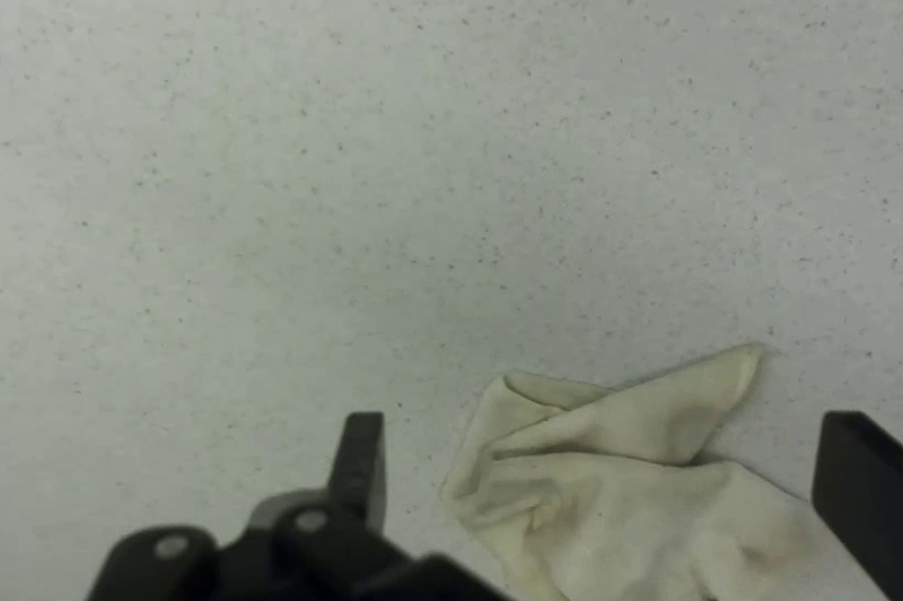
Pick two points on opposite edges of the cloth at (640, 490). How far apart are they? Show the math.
Physical span: about 16.0 cm
Edges: (455, 513), (759, 476)
Span in pixels = sqrt((759 - 455)^2 + (513 - 476)^2) = 306 px
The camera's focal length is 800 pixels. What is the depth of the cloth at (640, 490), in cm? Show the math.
Depth = focal length * physical span / span in pixels = 800 * 16.0 / 306 = 41.8 cm
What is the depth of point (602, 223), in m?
0.376
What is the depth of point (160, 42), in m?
0.358
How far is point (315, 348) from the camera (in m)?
0.416
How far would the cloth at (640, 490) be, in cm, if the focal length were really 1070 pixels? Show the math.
Depth = focal length * physical span / span in pixels = 1070 * 16.0 / 306 = 55.9 cm
